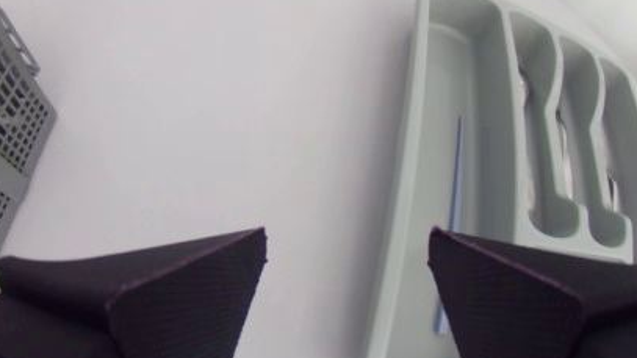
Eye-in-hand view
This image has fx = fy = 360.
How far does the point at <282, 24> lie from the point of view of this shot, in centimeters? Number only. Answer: 30.0
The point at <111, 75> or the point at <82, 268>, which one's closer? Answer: point at <82, 268>
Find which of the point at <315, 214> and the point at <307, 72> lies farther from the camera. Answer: point at <307, 72>
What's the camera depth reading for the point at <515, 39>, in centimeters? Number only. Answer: 30.7
